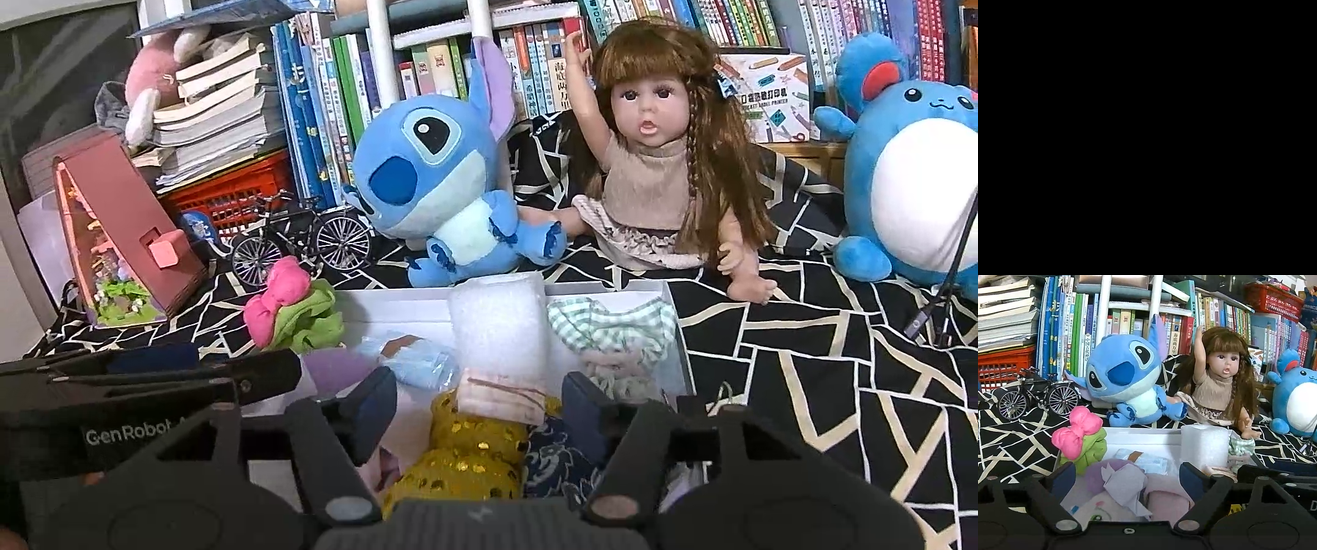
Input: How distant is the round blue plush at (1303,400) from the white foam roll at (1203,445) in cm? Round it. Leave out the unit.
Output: 38
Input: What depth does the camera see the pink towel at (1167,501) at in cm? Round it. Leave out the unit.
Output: 20
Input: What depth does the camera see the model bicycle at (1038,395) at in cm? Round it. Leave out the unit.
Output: 40
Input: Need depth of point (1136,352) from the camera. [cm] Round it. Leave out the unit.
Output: 35
